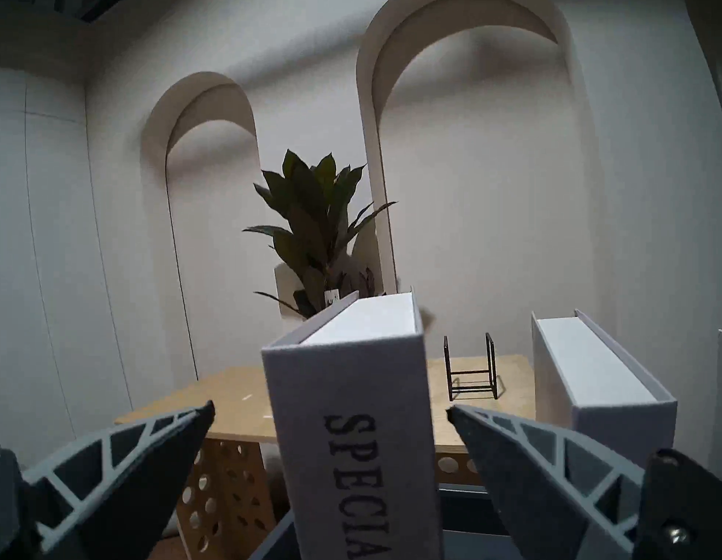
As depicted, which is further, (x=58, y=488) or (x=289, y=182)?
(x=289, y=182)

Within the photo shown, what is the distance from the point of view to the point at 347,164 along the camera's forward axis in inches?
56.06

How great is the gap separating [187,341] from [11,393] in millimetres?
943

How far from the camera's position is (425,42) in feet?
4.813

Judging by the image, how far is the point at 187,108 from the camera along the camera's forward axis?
6.247 ft

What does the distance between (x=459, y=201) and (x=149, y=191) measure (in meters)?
1.632

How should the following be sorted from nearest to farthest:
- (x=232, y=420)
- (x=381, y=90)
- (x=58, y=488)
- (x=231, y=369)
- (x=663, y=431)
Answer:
(x=58, y=488) → (x=663, y=431) → (x=232, y=420) → (x=231, y=369) → (x=381, y=90)

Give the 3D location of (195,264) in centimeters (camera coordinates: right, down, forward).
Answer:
(-94.5, -9.8, 196.8)

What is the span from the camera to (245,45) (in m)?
1.542

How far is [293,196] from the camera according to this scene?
3.949 ft

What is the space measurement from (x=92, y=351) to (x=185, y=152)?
1261mm

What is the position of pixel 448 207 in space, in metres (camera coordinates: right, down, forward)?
(0.361, -0.302, 1.491)

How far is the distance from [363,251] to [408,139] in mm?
528

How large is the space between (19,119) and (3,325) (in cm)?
109.6

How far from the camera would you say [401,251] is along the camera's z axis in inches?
62.04

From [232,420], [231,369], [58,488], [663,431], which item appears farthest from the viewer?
[231,369]

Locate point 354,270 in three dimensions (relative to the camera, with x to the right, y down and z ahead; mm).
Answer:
(-22, -43, 1435)

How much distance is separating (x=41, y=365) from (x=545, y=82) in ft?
8.648

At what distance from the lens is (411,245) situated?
1558 millimetres

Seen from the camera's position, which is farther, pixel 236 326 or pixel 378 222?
pixel 236 326

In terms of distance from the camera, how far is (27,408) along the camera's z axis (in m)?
1.402

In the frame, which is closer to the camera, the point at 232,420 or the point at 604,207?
the point at 232,420

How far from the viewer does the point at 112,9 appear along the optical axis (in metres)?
1.824
